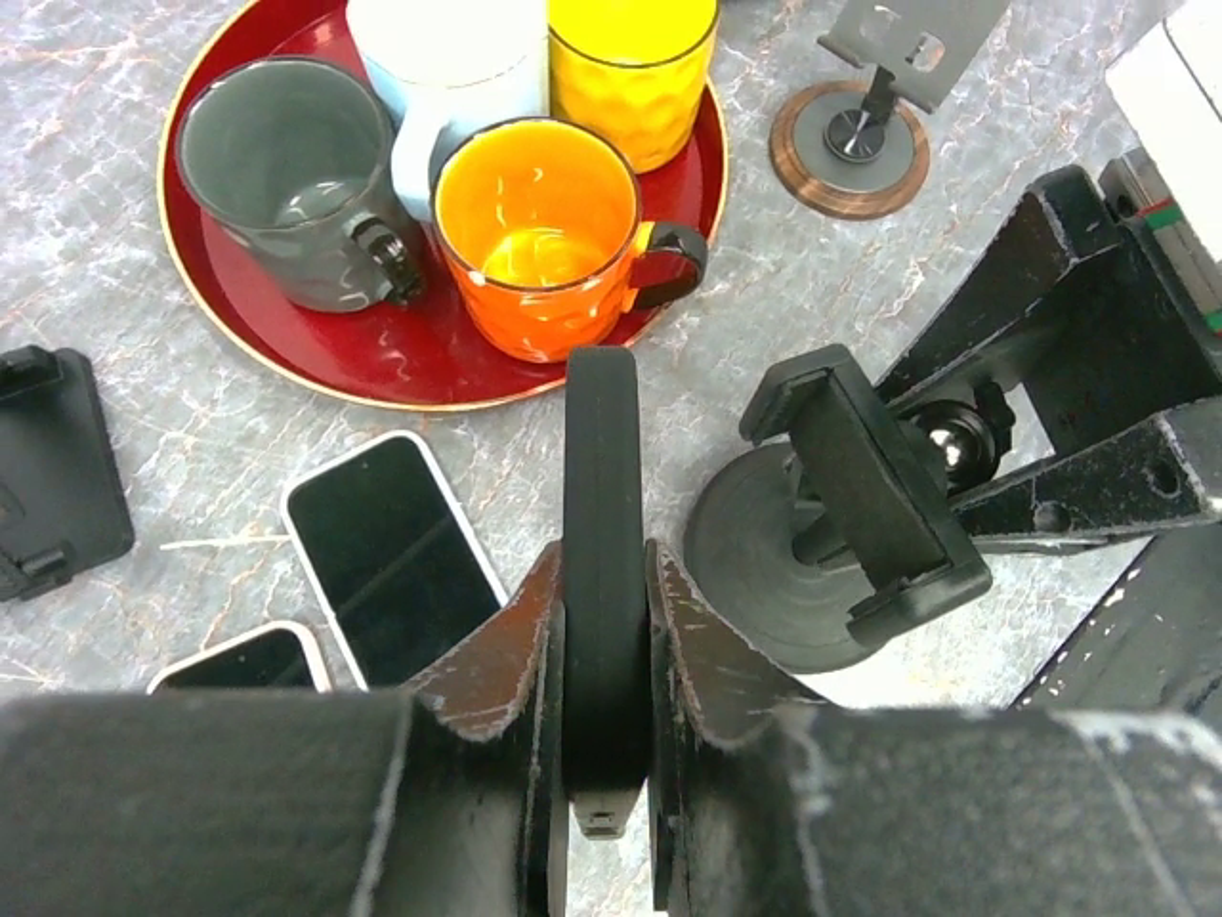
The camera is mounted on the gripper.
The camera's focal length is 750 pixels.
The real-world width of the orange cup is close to 0.09 m.
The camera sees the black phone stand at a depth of 0.35 m.
